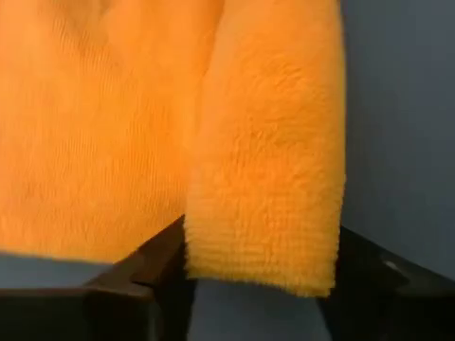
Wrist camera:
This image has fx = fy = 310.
Query: Operator question: how far should I jog the arm left/right and up/down to center on the towel located at (266, 189)?
Result: Right by 0.0 inches and up by 1.0 inches.
Query: Could you estimate how far the towel located at (266, 189) is from the camera?
Result: Around 3.0 inches.
